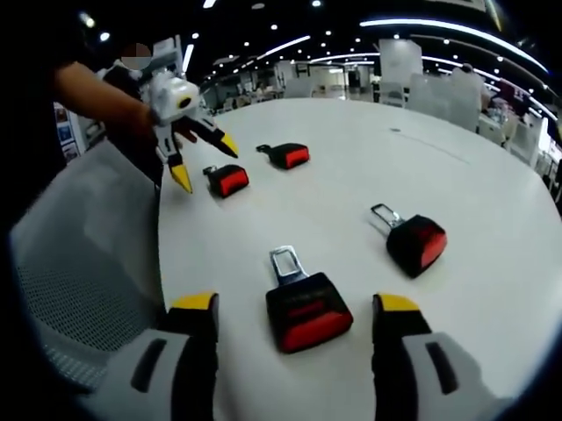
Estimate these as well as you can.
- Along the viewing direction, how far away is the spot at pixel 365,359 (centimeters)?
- 8.8 cm
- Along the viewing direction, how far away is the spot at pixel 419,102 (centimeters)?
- 71.6 cm
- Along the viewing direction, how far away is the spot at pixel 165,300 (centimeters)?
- 14.1 cm
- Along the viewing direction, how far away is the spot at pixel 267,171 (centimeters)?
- 30.9 cm
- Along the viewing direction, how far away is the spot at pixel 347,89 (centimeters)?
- 459.1 cm
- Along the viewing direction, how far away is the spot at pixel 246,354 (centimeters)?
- 10.3 cm
